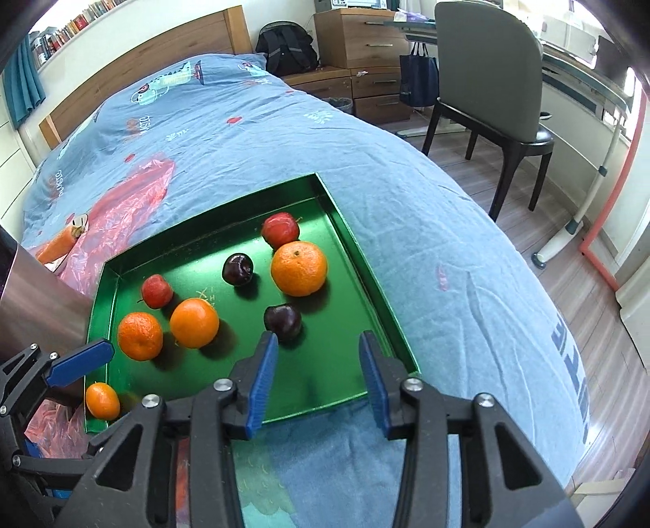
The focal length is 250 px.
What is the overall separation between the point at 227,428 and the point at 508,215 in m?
1.231

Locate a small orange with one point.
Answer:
[102,401]

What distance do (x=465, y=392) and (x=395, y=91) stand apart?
1751mm

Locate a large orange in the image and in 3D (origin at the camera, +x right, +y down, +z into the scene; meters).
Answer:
(299,268), at (-0.013, -0.003, 0.181)

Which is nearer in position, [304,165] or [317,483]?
[317,483]

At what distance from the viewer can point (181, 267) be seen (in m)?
0.248

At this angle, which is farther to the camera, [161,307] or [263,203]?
[263,203]

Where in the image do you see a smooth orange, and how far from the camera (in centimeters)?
(194, 323), 17.0 centimeters

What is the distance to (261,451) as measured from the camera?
13.7 cm

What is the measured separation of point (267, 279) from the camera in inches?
8.70

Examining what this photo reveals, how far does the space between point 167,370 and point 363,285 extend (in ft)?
0.619

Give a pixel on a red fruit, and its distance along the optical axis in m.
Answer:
(280, 230), 0.216 m

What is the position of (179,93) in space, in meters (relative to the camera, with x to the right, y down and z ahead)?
(-0.609, -0.789, 0.763)

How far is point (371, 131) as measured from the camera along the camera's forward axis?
0.370 metres

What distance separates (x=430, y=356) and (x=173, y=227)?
0.281m

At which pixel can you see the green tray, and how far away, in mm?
(368,276), 181 mm

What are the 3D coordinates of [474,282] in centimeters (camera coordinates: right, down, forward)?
(12.7, 0.8, 17.5)

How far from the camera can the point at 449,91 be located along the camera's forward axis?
2.052ft

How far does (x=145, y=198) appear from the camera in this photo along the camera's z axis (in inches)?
12.74

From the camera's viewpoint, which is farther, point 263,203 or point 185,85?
point 185,85

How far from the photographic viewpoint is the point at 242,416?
0.067 m

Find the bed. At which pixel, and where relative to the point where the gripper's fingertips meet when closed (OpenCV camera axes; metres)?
(406,211), offset (0.085, -0.095, 0.097)

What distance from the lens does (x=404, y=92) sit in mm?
1097
